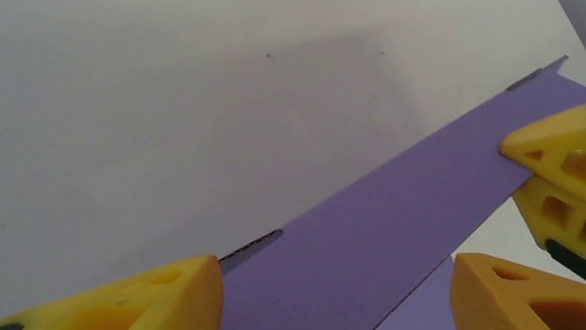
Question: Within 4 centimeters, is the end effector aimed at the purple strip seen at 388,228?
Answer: Yes.

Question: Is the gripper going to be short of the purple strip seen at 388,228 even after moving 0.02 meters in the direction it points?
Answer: Yes.

